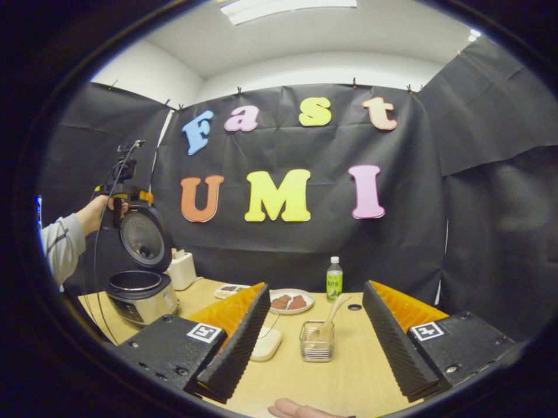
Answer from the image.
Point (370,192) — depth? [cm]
Point (370,192) sits about 87.1 centimetres away.

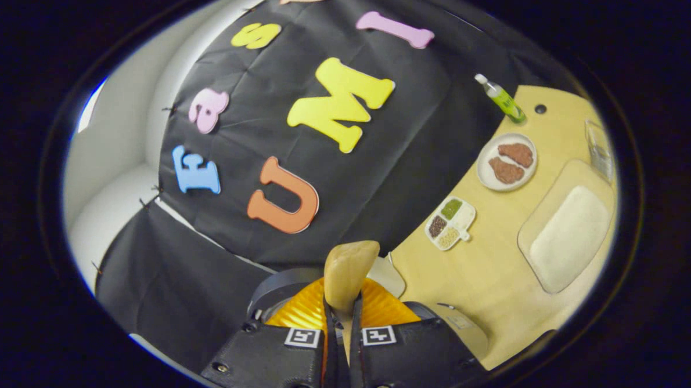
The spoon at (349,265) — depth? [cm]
The spoon at (349,265) sits about 9.5 centimetres away.

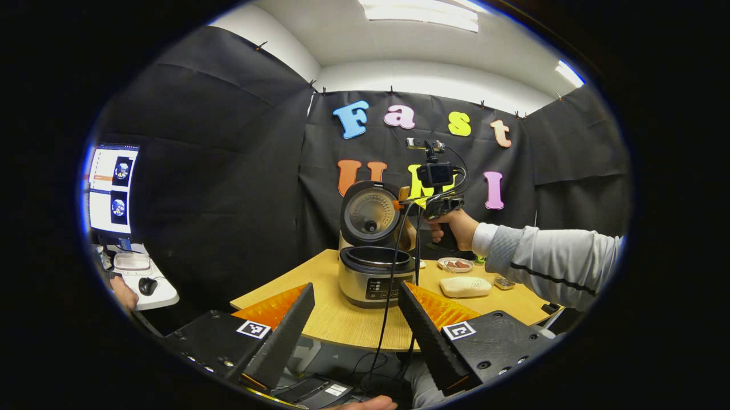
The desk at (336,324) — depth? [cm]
The desk at (336,324) sits about 36.5 centimetres away.

